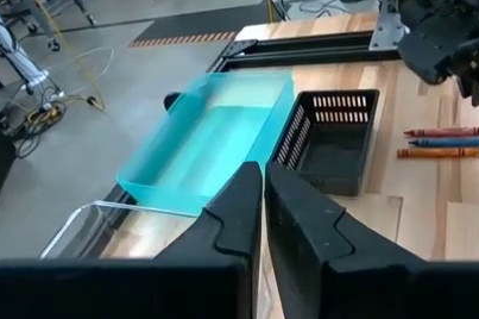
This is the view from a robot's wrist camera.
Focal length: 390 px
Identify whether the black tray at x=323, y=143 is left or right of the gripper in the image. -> It's right for the black tray at x=323, y=143.
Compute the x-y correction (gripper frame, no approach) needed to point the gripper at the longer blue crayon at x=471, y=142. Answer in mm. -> It's 277 millimeters right and 133 millimeters down.
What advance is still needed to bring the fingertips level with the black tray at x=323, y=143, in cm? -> I'd say 39.5 centimeters.
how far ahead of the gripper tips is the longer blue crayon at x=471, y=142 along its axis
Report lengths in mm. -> The longer blue crayon at x=471, y=142: 317 millimeters.
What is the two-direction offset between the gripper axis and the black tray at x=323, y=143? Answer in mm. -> It's 122 millimeters right and 170 millimeters down.
